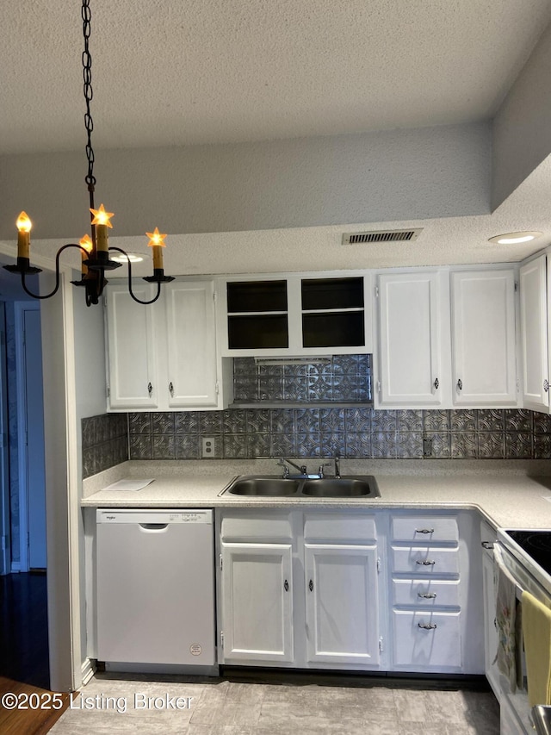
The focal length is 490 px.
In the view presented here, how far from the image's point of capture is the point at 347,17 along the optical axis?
1.25m

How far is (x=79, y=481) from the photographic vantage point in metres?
2.62

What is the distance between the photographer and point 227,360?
3.03m

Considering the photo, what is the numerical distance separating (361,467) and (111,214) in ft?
7.79

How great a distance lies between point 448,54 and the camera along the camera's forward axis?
1.41 m

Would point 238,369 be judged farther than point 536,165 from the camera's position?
Yes

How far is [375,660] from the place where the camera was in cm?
246

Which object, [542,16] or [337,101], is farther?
[337,101]

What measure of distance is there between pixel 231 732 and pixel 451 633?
114 cm

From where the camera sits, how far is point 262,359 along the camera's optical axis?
3004 millimetres

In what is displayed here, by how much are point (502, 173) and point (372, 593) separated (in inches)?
78.9

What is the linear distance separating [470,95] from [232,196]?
0.91 meters

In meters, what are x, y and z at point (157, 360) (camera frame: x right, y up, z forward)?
(-0.71, 0.04, 2.94)

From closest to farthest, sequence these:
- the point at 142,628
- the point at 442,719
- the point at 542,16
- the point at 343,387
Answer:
the point at 542,16, the point at 442,719, the point at 142,628, the point at 343,387

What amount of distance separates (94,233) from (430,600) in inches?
90.9

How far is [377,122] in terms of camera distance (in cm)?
180

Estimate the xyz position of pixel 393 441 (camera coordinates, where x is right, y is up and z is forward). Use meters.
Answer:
(0.74, -0.46, 3.05)

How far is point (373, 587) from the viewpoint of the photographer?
247 centimetres

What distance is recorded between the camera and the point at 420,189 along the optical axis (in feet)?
6.11

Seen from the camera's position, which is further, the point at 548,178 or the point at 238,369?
the point at 238,369

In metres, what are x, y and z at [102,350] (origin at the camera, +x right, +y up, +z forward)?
(-1.05, 0.10, 2.95)

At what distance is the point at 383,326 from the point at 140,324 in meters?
1.45

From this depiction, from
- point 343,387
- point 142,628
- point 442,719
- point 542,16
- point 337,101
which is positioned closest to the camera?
point 542,16
